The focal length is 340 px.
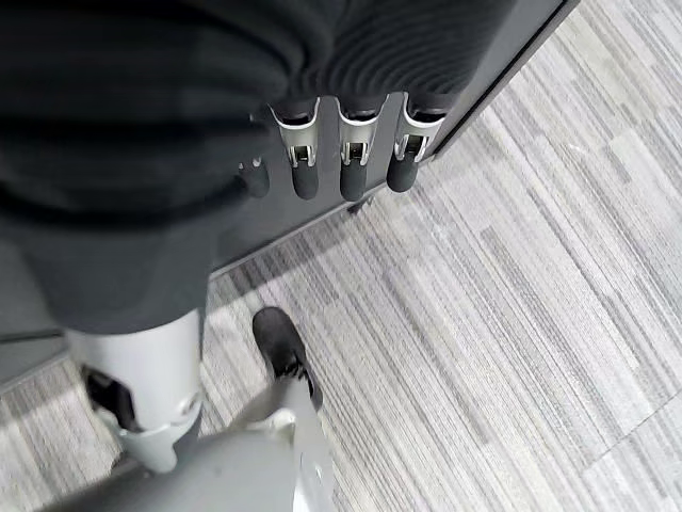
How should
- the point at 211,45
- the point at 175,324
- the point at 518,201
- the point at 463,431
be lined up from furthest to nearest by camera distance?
the point at 518,201 → the point at 463,431 → the point at 175,324 → the point at 211,45

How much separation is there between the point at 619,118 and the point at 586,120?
0.076m

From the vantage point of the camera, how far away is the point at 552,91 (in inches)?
26.46

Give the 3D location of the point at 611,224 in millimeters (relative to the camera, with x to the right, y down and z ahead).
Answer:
(541, -92, 638)

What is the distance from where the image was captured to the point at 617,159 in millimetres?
661

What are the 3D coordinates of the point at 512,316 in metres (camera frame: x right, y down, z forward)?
(0.329, 0.076, 0.595)

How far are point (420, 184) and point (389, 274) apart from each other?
0.182 meters

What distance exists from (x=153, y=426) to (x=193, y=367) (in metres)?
0.019

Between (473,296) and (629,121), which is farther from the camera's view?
(629,121)

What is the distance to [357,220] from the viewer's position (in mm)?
600

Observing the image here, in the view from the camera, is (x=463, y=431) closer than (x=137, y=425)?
No

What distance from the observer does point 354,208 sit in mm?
587

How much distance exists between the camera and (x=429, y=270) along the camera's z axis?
0.596 m

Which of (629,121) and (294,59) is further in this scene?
(629,121)

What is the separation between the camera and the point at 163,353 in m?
0.069

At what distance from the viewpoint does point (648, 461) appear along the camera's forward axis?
1.893 ft

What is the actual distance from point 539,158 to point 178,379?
763mm

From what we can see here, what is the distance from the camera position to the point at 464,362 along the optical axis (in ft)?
1.894

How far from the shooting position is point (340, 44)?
0.208 feet

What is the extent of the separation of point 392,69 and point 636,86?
3.095 feet

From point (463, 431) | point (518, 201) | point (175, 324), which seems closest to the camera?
point (175, 324)

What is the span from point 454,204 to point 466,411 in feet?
1.189

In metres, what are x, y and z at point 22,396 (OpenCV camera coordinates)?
(-0.474, 0.193, 0.522)
